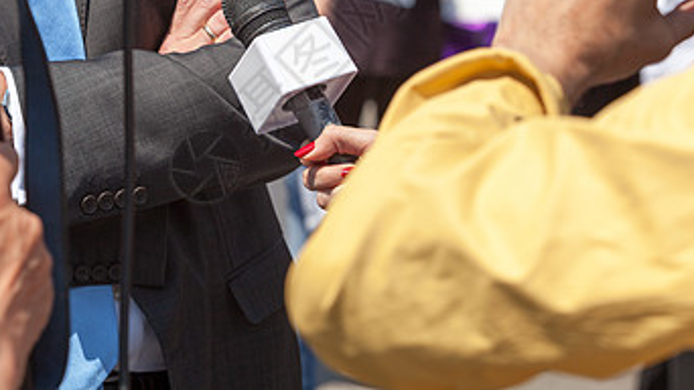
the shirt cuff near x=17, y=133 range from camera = 1.9 m
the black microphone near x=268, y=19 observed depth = 1.8 m
